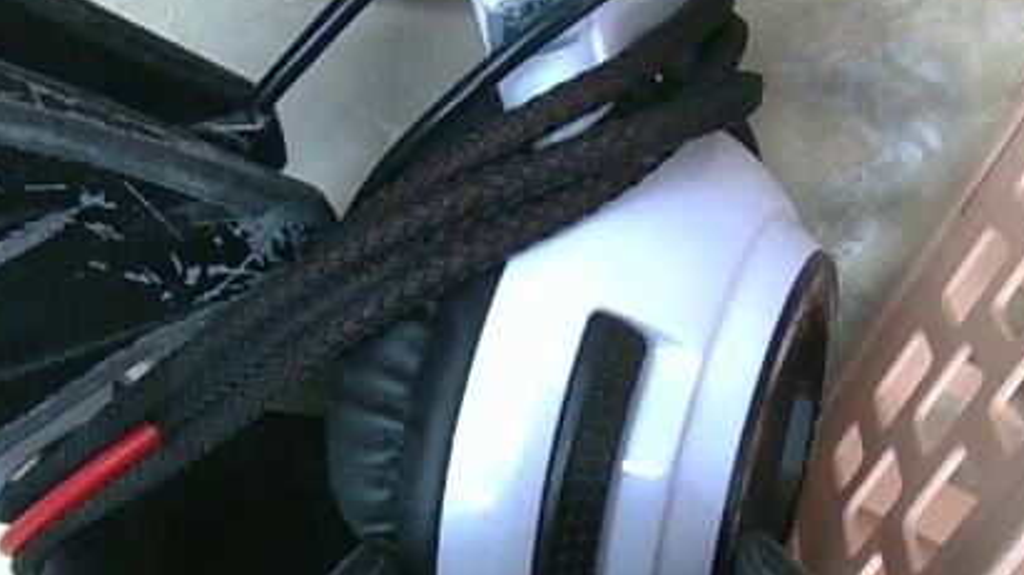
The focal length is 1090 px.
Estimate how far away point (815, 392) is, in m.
0.148
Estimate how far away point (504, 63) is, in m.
0.128
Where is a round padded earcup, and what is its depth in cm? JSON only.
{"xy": [374, 372], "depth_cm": 13.0}
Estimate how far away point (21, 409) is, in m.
0.129
